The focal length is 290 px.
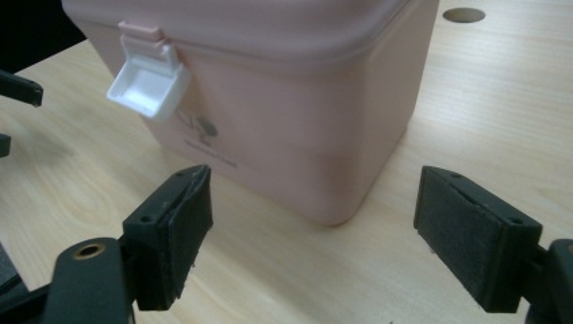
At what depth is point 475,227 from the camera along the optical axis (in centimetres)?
7.2

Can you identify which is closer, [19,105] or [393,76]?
[393,76]

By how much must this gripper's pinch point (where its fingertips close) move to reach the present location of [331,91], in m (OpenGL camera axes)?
(0.010, 0.037, -0.007)

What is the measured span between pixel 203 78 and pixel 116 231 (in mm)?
152

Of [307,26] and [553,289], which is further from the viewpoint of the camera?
[307,26]

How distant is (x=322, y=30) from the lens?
0.102 metres

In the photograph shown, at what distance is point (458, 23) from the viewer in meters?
0.369

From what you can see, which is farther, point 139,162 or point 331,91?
point 139,162

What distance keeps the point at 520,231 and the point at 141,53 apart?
0.561 feet

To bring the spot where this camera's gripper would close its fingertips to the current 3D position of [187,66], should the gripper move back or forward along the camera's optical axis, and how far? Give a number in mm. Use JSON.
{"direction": "forward", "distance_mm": 41}

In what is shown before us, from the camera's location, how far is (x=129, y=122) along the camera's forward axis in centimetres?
33.0

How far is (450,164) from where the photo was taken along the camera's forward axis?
0.224 metres

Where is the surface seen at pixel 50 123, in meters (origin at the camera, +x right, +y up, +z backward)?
(-0.283, 0.048, -0.350)

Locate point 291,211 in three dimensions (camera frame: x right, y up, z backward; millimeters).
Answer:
(4, -36, -217)

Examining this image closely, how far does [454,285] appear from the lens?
167 millimetres

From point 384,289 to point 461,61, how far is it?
0.266m

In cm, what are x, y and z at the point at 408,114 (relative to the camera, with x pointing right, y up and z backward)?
(10.1, 4.0, -24.0)

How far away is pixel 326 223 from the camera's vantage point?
0.655ft

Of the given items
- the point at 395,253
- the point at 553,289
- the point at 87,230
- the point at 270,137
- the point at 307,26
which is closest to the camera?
the point at 553,289

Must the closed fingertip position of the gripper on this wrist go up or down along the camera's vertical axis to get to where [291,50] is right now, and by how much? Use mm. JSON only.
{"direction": "up", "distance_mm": 50}

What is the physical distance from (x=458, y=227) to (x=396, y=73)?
10.9 centimetres

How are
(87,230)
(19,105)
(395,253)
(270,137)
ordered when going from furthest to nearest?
(19,105) > (87,230) > (395,253) > (270,137)

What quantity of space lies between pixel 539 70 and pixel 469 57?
6.3 centimetres

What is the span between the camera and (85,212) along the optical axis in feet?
0.813

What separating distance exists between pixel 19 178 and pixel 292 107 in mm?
314

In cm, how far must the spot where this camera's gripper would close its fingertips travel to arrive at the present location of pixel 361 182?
8.1

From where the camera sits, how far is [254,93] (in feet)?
0.460
